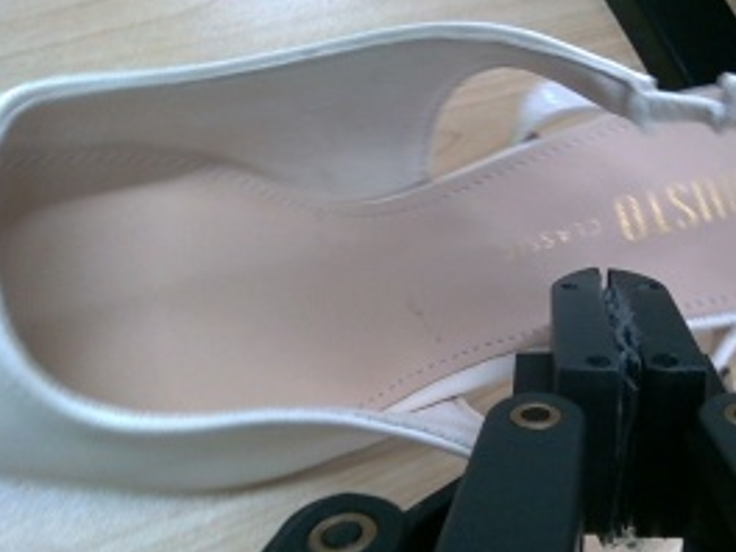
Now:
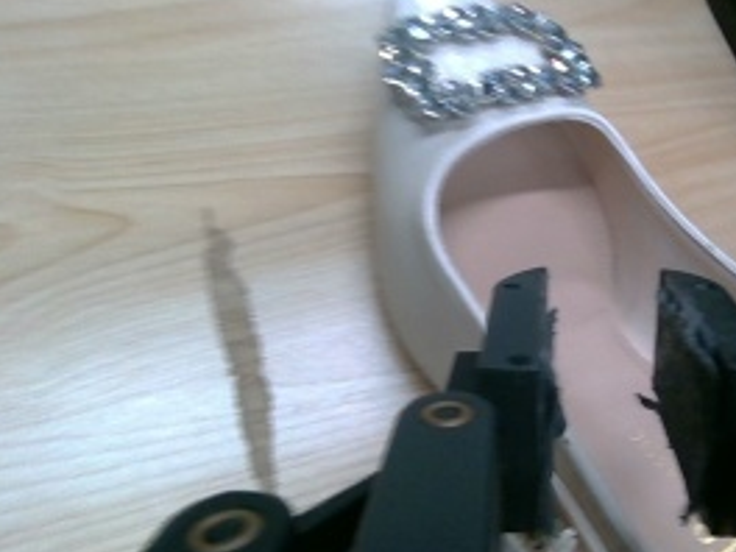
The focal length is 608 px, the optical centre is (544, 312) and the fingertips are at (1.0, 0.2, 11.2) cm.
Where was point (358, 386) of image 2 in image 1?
[126, 547]
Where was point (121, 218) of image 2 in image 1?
out of view
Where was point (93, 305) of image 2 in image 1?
out of view
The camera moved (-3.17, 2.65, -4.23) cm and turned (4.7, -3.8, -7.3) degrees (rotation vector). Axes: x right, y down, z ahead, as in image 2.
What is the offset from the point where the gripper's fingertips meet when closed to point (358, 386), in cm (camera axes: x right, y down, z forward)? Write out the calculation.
Same point in image 1: (126, 547)
Lens distortion: small
Corrected for the turn = (126, 547) rotated by (-4.7, 3.8, 7.3) degrees = (142, 542)
Parallax in x = 142 - 358 = -216 px
Pixels from centre = 142 - 544 = -402 px
Depth = (focal length * move right - pixels from centre * move ahead) / parallax = (608 * (-3.17) - (-402) * (-4.23)) / (-216) = (-1927.36 - 1700.46) / (-216) = -3627.82 / (-216) = 16.8 cm
Right of the camera = (x - centre x) * depth / focal length = (358 - 544) * 16.8 / 608 = -5.1 cm
Down from the camera = (y - centre y) * depth / focal length = (386 - 312) * 16.8 / 608 = 2.0 cm
From the fingertips = (right, down, depth) - fingertips = (-5.1, 2.0, 16.8) - (1.0, 0.2, 11.2) = (-6.1, 1.8, 5.6) cm
Between the fingers? no
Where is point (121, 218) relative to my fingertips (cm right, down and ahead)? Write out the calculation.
Same point in image 1: out of view, so can't triangulate
Estimated depth: about 16.0 cm
Right of the camera: about -11.3 cm
Down from the camera: about -2.5 cm
From the fingertips = (right, down, depth) - fingertips = (-11.3, -2.5, 16.0) - (1.0, 0.2, 11.2) = (-12.3, -2.7, 4.8) cm
Between the fingers? no
